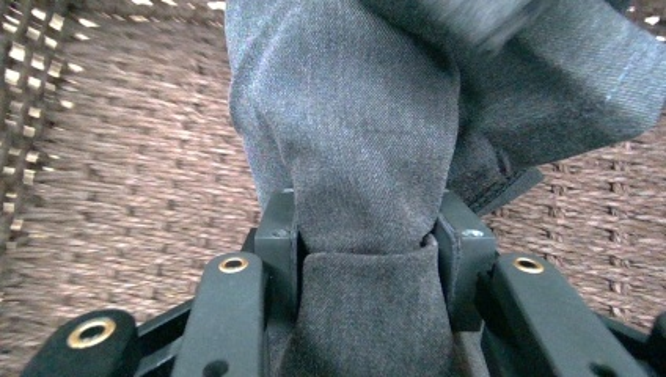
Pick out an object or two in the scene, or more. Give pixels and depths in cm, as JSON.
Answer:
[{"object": "cloth", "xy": [354, 157], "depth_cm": 6.8}]

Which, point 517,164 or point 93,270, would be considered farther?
point 93,270

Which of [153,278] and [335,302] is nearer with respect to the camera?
[335,302]

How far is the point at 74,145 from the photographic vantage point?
204 mm

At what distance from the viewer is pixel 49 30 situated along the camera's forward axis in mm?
198

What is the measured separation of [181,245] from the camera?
185 millimetres

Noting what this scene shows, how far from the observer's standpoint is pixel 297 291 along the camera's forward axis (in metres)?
0.07

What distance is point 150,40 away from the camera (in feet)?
0.69

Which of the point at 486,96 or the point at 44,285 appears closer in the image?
the point at 486,96

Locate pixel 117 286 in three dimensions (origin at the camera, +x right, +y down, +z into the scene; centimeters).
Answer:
(-11.8, 5.4, 18.6)

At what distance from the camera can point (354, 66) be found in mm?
68

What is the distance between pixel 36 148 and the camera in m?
0.20

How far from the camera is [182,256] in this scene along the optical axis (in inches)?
7.25

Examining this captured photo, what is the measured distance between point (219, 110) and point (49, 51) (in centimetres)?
10.8

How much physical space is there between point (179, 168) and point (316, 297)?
0.15m

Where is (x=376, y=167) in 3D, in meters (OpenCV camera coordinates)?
(0.009, -0.004, 0.069)

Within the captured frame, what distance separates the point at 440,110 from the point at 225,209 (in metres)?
0.14

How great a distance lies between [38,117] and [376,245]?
228 millimetres
